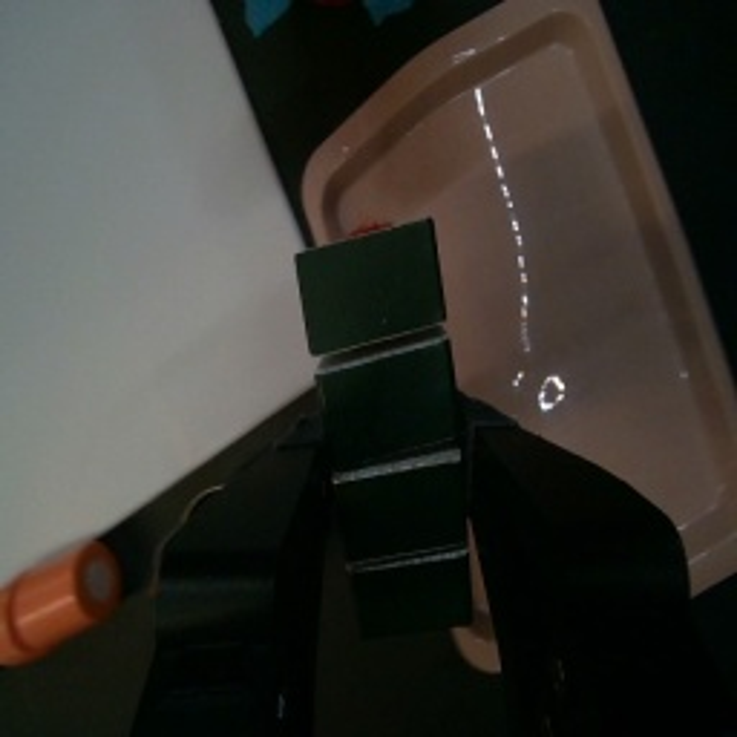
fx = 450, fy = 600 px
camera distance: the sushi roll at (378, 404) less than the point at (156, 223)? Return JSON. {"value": true}
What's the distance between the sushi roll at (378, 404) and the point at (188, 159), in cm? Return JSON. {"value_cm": 19.7}
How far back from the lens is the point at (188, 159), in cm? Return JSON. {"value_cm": 25.0}
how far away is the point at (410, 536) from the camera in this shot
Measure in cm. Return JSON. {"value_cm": 11.6}
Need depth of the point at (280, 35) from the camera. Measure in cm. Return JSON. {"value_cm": 23.7}
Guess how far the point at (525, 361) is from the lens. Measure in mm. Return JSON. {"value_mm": 223}
